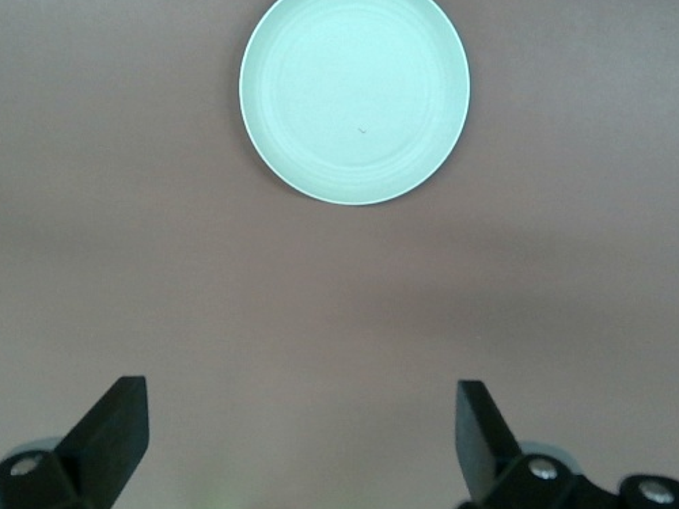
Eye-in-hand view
Is the pale green plate at (353, 87) beyond where the jaws end up after a 0.55 m advance along their pointing direction? no
